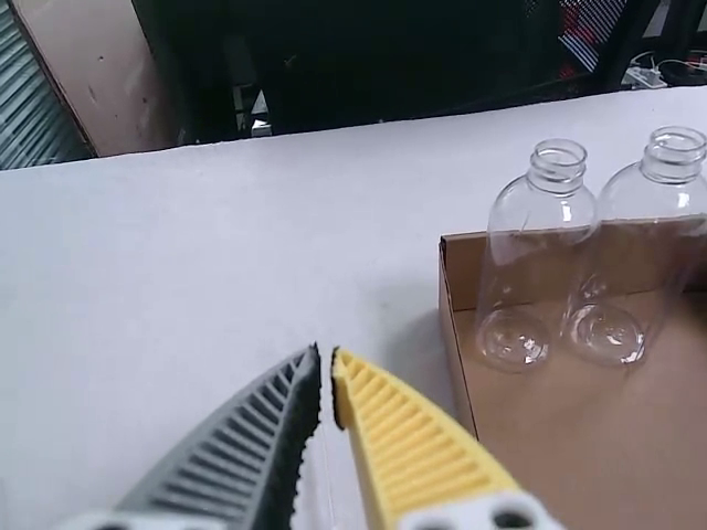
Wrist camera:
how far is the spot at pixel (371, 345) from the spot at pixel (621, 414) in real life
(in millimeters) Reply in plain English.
Measured in 3D, the distance from the spot at pixel (621, 414) to the spot at pixel (371, 345) is 120 millimeters.
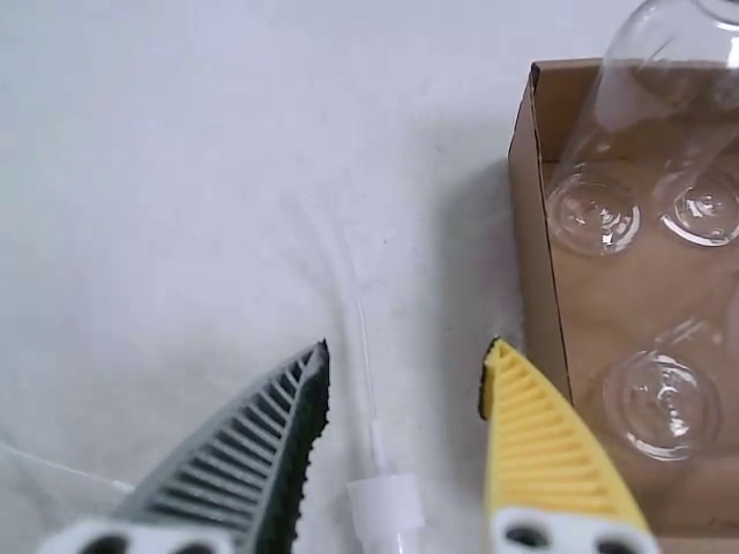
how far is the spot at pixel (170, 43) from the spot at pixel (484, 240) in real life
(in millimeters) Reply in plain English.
Measured in 3D, the distance from the spot at pixel (484, 240) to the spot at pixel (170, 43) is 213 millimeters.
